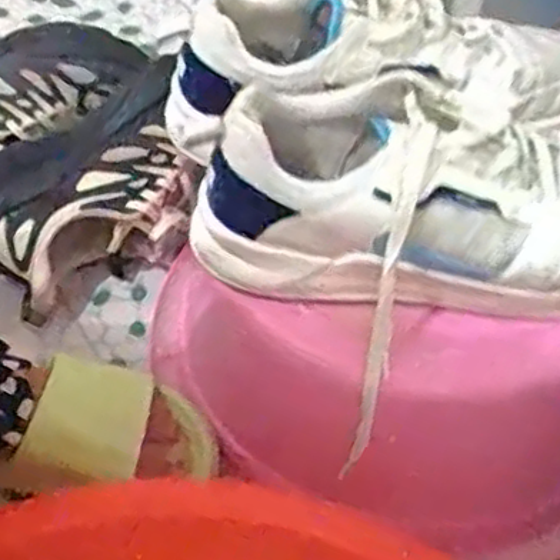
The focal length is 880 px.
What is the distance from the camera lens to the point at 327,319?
52.5 cm

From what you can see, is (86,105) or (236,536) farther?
(86,105)

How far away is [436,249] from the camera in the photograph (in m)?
0.495

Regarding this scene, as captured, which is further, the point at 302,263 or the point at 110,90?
the point at 110,90

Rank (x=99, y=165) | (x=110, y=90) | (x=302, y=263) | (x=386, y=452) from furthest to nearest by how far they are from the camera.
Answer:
(x=110, y=90) → (x=99, y=165) → (x=386, y=452) → (x=302, y=263)

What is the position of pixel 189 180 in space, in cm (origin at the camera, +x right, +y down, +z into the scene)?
(-8.0, -8.7, 76.7)

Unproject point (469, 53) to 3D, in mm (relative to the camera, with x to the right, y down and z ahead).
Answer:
(121, -145, 572)

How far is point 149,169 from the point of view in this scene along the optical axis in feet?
2.406

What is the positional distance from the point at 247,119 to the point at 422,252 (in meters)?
0.122

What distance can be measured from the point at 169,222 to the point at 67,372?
0.169m

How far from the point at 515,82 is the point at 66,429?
0.379 metres

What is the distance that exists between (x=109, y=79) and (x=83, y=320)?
23.4 centimetres

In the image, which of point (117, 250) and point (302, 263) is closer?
point (302, 263)

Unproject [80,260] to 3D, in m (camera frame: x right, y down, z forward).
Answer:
(-0.176, -0.017, 0.764)

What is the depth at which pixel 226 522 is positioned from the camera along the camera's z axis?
1.479 feet

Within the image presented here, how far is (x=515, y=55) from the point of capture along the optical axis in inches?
23.40

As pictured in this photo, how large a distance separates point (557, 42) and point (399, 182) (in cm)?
22.4

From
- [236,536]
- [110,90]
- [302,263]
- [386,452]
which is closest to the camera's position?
[236,536]

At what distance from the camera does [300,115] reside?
0.535 m

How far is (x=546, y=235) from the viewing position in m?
0.505

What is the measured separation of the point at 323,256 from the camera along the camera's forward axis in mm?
502

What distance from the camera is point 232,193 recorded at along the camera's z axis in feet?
1.637

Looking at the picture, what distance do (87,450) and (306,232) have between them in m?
0.221
